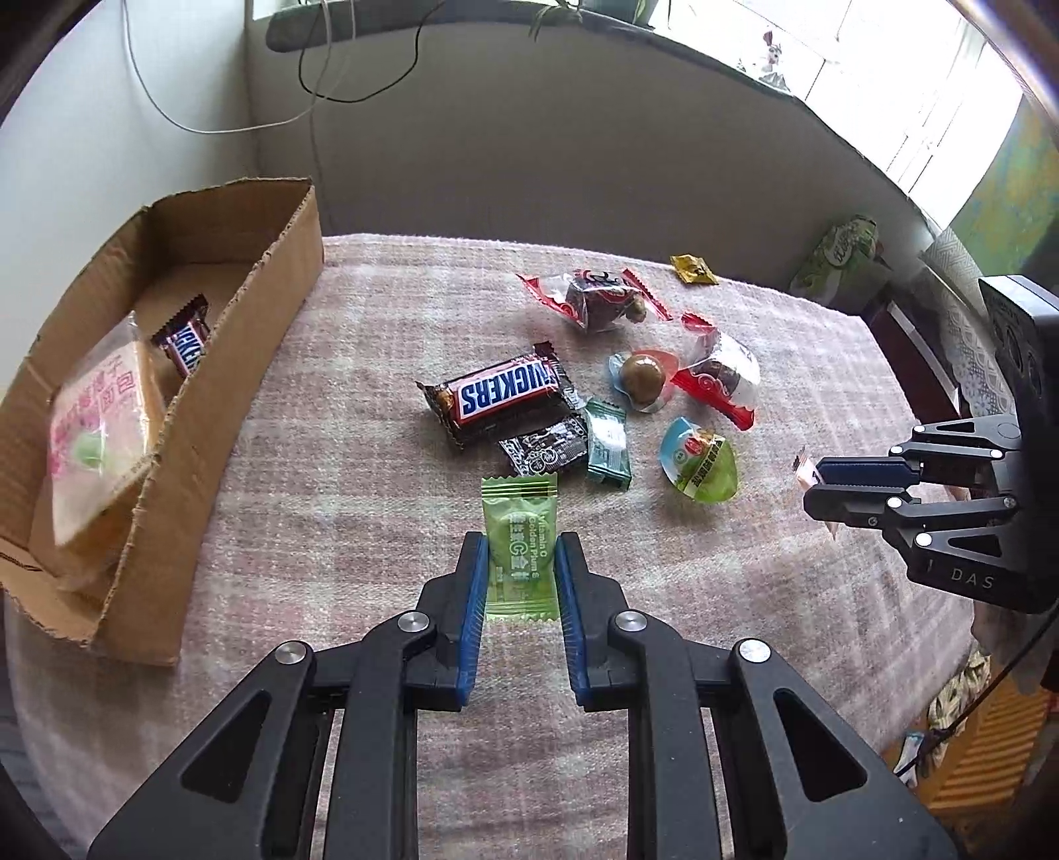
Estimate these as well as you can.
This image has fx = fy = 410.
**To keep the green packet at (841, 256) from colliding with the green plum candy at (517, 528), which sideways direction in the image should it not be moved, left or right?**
left

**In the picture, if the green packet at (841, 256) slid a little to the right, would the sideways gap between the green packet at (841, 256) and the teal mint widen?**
yes

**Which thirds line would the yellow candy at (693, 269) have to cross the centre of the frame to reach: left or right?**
left

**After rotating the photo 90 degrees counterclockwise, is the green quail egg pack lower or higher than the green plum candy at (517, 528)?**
higher

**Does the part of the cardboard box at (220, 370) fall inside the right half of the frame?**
no

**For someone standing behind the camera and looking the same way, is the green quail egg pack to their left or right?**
right

